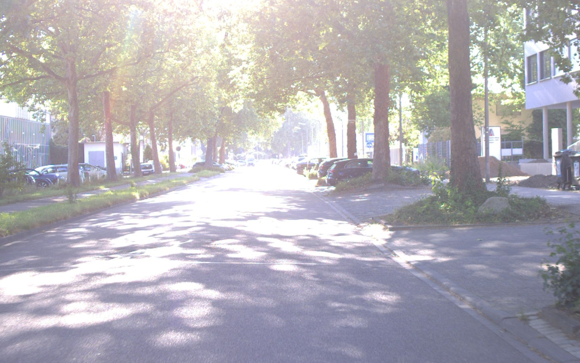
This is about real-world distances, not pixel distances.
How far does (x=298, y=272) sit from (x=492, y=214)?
962 centimetres

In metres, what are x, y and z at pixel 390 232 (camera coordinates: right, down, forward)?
(2.15, 1.07, 23.10)

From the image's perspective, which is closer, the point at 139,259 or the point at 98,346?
the point at 98,346

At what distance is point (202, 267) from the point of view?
602 inches

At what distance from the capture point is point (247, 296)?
12195 mm

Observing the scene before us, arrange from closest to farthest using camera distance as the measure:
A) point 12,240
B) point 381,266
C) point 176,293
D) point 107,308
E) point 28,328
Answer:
point 28,328 → point 107,308 → point 176,293 → point 381,266 → point 12,240

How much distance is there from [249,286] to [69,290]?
2.15m

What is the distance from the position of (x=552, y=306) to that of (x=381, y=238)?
11.4 meters

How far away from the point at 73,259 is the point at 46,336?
7.79 metres

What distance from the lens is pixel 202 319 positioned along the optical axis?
33.8 ft

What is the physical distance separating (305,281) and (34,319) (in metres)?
4.34

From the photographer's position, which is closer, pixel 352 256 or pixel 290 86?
pixel 352 256

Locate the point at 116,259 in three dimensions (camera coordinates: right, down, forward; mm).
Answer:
(-2672, 1198, 16735)

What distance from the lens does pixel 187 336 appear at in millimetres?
9384

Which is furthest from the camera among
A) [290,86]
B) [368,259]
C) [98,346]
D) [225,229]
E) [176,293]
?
[290,86]

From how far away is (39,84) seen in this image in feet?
216

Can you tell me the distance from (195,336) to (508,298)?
13.3 feet

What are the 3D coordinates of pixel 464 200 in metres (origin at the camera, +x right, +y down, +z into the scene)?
(4.04, 0.44, 25.21)

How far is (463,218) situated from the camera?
77.1ft

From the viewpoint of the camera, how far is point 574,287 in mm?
9858

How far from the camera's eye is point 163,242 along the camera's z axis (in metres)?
20.5

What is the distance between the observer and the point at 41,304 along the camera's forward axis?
463 inches

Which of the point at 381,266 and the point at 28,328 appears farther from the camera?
the point at 381,266
